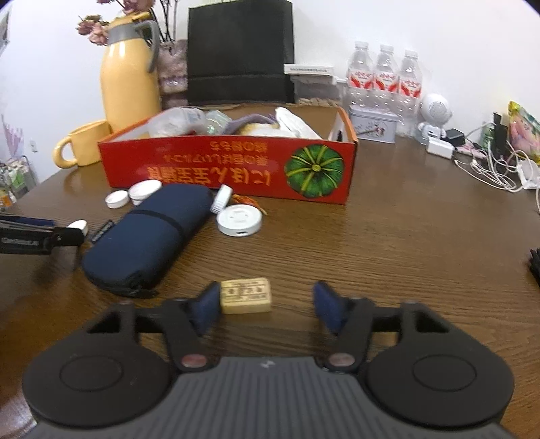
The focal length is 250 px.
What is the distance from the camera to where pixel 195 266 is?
0.192m

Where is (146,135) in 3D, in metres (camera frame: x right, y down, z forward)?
(-0.208, -0.153, 0.370)

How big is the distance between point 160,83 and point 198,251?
1.786 ft

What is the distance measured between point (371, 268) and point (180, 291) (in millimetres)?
148

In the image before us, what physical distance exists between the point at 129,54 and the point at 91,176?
275 millimetres

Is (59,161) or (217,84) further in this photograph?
(217,84)

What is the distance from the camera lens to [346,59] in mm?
505

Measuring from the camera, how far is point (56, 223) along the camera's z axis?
9.64 inches

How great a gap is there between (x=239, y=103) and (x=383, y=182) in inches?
15.19

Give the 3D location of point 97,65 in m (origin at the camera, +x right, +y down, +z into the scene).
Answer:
(-0.652, -0.608, 0.641)

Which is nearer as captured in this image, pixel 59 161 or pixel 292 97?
pixel 59 161

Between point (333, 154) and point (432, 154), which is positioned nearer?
point (333, 154)

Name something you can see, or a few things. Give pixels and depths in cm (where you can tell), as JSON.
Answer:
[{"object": "white round disc", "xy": [240, 220], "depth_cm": 22.7}, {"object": "navy pouch", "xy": [149, 233], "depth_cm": 17.6}, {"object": "cap", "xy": [80, 225]}, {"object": "small yellow block", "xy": [245, 295], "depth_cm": 15.5}]

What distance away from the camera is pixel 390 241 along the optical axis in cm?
21.5

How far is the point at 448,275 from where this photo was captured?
0.175 meters

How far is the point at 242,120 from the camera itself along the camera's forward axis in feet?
0.975

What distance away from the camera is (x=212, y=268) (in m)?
0.191

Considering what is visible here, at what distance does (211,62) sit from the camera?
495 millimetres
